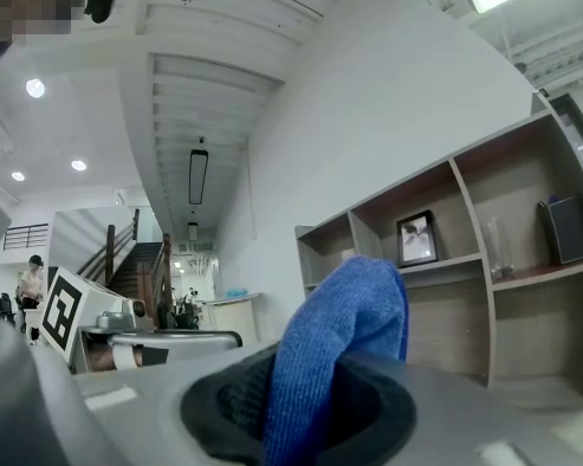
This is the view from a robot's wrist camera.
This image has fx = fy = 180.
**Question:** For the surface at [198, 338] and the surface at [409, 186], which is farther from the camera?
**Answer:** The surface at [409, 186].

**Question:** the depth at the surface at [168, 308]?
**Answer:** 293 centimeters.

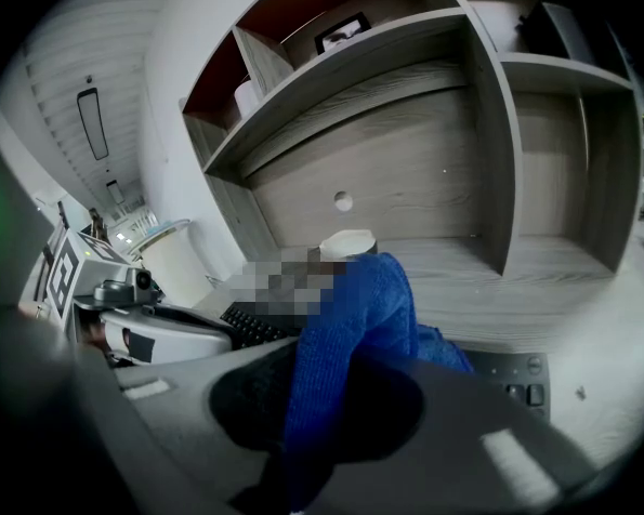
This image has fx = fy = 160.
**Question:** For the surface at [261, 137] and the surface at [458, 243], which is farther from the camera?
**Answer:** The surface at [261, 137].

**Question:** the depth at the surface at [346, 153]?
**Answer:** 32 centimeters.

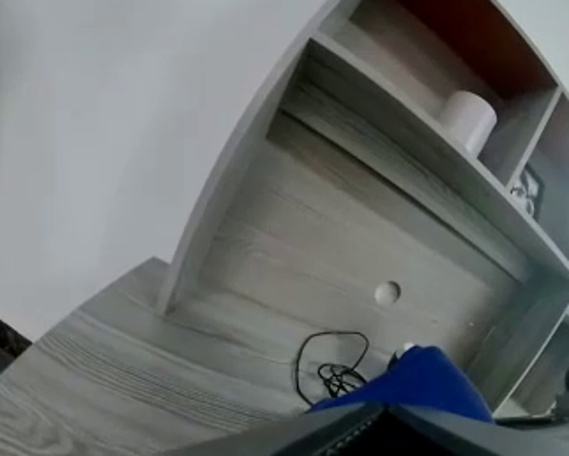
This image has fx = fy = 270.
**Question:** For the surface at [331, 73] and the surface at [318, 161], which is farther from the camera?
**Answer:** The surface at [318, 161].

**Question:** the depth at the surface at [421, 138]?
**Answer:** 31 centimeters.

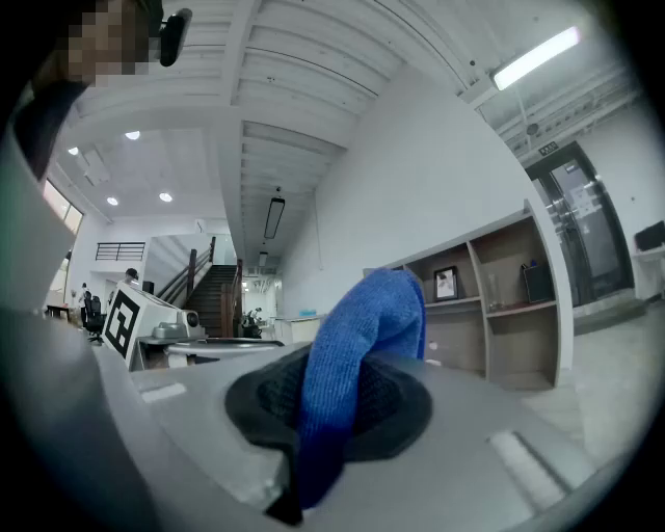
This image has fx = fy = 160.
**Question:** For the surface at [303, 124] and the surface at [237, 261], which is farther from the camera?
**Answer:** The surface at [237, 261].

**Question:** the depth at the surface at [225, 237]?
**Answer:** 500 centimeters.

